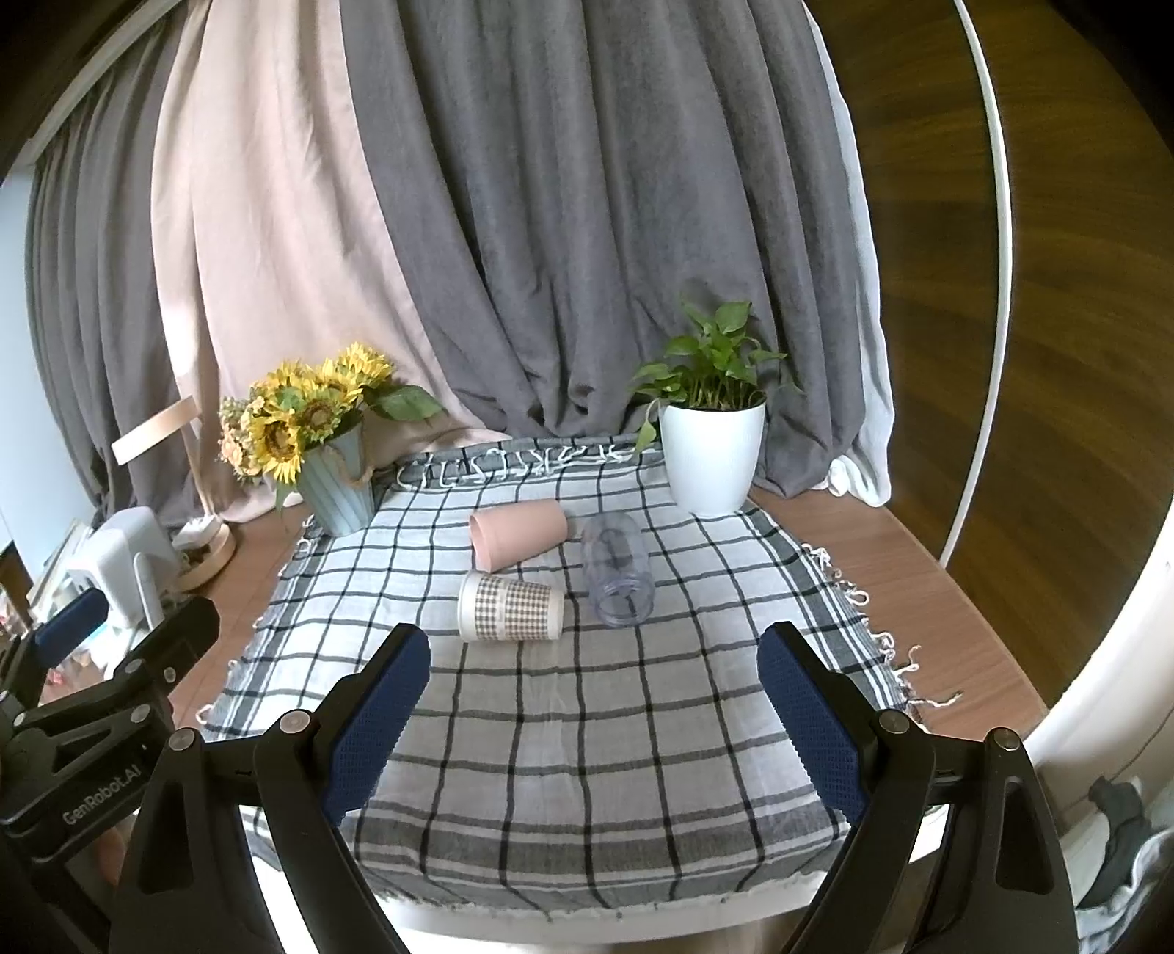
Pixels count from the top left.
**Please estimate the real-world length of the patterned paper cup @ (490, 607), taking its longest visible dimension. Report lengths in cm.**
9.9

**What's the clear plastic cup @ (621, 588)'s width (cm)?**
6.2

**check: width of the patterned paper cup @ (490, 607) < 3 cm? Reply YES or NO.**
NO

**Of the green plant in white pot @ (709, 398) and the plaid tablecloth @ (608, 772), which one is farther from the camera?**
green plant in white pot

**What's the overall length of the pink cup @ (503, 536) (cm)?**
12.4

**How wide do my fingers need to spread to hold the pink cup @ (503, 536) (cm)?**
6.7

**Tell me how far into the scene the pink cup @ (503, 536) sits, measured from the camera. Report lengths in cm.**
50.6

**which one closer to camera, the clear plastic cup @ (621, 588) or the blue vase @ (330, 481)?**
clear plastic cup

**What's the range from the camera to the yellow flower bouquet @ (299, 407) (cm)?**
47.5

